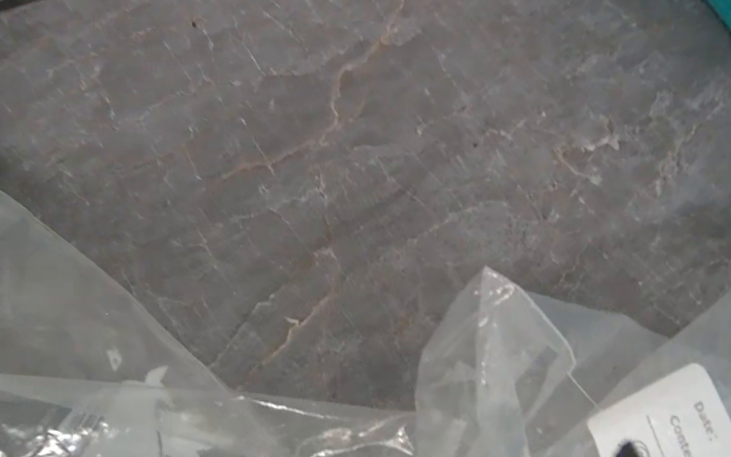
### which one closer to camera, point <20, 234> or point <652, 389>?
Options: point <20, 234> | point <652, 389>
point <652, 389>

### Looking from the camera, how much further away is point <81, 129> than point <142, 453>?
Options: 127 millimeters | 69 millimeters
127 millimeters

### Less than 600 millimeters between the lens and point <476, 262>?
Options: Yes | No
Yes

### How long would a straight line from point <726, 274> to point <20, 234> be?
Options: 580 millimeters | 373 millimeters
373 millimeters

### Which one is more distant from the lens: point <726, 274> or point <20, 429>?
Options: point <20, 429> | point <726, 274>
point <726, 274>

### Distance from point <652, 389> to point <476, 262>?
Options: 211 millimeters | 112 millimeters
112 millimeters

